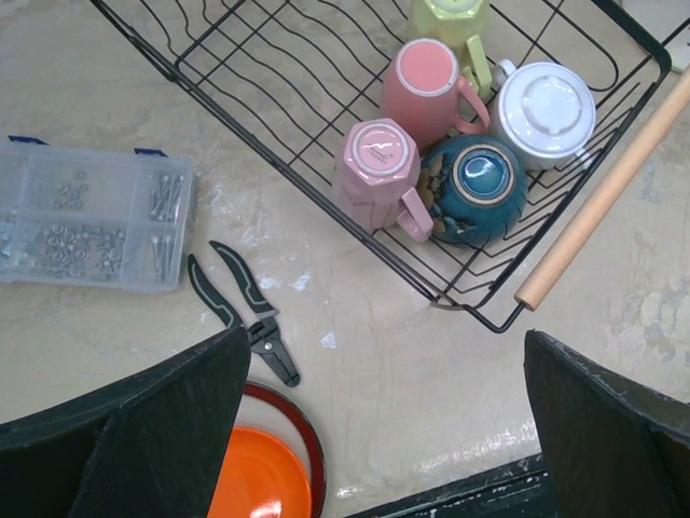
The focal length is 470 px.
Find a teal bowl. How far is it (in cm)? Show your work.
Location: (473, 175)
Edges: (472, 136), (472, 246)
Size in pixels = 246 − 136 = 110 px
True size ≈ 11.0 cm
Distance = focal length × true size / size in pixels = 470 × 11.0 / 110 = 47.0 cm
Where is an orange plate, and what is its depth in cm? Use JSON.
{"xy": [263, 486], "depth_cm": 45.9}
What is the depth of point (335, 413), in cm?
49.1
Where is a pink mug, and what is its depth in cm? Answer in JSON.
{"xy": [426, 85], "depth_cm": 41.7}
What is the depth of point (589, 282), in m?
0.542
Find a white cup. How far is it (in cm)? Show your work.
Location: (543, 112)
Edges: (540, 168), (546, 61)
Size in pixels = √((546 − 540)² + (168 − 61)²) = 107 px
True size ≈ 11.4 cm
Distance = focal length × true size / size in pixels = 470 × 11.4 / 107 = 50.1 cm
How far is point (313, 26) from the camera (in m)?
0.545
